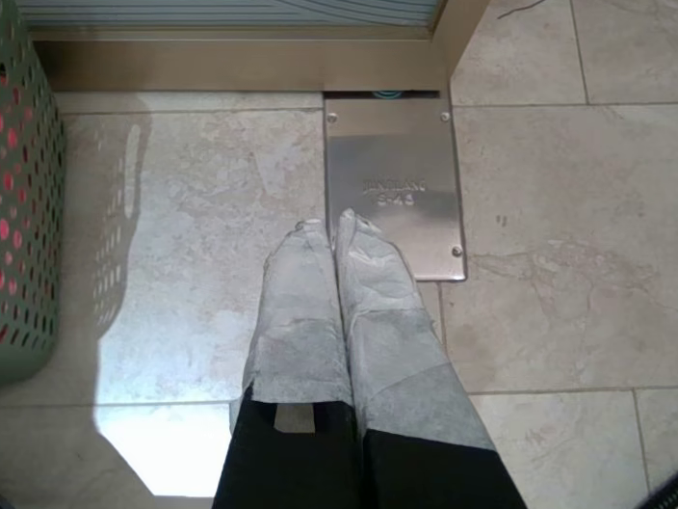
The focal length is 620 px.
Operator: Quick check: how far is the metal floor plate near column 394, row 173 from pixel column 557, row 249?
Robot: approx 0.204m
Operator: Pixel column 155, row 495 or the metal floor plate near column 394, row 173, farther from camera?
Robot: The metal floor plate near column 394, row 173 is deeper.
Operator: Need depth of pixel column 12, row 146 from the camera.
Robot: Roughly 0.508m from the viewpoint.
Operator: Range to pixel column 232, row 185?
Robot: Approximately 0.712m.
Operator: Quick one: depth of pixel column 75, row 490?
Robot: 0.615m, roughly.
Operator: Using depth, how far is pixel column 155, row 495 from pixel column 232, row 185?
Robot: That's roughly 0.348m.
